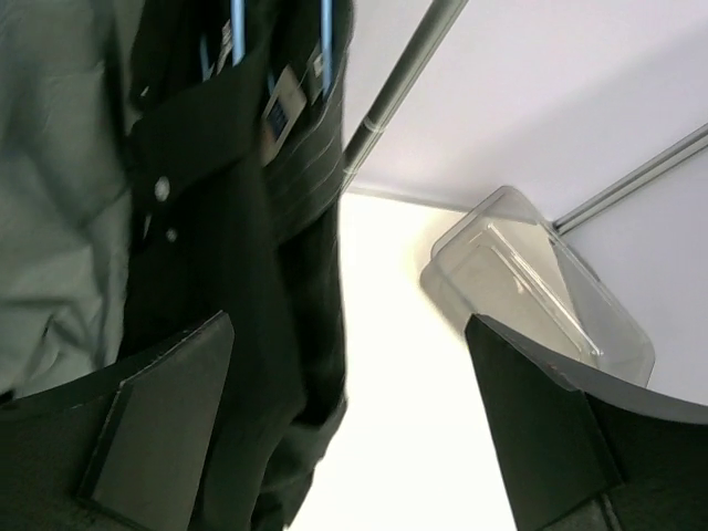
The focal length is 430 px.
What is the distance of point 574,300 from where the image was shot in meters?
0.88

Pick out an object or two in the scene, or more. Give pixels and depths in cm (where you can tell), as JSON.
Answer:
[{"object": "white collar label", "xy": [284, 107], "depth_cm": 22.4}, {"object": "black shirts", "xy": [222, 221]}, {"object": "hangers", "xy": [238, 24]}]

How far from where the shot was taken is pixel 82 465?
6.7cm

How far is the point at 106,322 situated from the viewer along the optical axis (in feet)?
1.39

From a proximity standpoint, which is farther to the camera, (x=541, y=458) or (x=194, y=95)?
(x=194, y=95)

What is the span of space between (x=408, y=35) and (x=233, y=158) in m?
0.39

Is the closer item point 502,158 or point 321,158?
point 321,158

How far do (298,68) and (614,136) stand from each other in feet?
2.37

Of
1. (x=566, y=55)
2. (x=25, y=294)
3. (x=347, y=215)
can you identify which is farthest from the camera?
(x=347, y=215)

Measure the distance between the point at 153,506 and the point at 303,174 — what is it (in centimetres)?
17.3

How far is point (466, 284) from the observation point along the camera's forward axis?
779 millimetres

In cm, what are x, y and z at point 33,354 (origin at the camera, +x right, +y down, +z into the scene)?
(-25.2, 6.7, 33.4)

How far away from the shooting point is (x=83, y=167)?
39.7 centimetres

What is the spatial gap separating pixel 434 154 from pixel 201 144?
0.57 m

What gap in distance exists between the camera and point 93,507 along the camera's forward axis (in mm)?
72

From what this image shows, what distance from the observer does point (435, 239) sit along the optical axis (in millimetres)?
795

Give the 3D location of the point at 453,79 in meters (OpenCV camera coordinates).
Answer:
(0.132, -0.259, 0.584)

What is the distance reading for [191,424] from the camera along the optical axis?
0.367 ft
